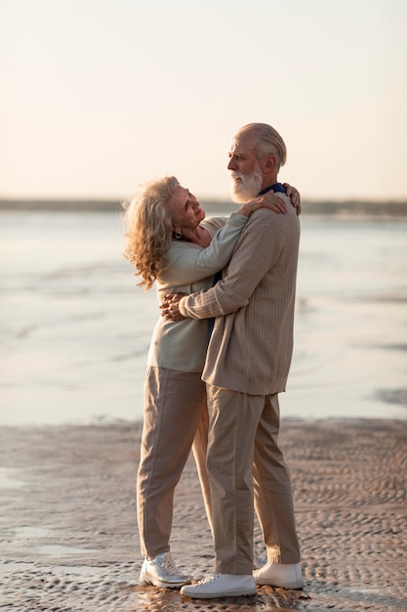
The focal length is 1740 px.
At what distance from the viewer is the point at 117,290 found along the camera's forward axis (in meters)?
33.5

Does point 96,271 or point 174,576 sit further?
point 96,271

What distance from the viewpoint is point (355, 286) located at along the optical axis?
34.4 m

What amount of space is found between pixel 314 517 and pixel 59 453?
296 cm

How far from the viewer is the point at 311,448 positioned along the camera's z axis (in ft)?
40.0

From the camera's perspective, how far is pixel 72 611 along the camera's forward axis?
7.00 m

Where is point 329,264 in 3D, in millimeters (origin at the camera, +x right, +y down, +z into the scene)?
(3310, -1091, 45857)

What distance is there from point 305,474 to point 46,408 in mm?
3989

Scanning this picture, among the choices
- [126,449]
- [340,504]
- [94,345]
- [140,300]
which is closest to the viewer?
[340,504]

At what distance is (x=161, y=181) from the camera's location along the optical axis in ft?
24.2

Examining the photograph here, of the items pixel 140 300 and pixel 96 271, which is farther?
pixel 96 271

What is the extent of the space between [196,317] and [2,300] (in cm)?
2309

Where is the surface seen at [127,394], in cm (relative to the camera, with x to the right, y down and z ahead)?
(-68, 79, 1554)

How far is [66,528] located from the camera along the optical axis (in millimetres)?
9094

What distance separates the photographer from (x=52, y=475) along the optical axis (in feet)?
35.8

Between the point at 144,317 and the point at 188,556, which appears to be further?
the point at 144,317

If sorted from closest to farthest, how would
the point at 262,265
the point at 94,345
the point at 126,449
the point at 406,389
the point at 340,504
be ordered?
the point at 262,265
the point at 340,504
the point at 126,449
the point at 406,389
the point at 94,345

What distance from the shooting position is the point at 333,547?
336 inches

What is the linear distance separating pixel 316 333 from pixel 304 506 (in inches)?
505

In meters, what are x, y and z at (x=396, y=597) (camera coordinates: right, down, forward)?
(0.81, 1.22, 7.31)

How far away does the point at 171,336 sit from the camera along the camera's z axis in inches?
296

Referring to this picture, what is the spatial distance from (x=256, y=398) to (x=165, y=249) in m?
0.73

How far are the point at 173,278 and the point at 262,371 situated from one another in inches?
23.5
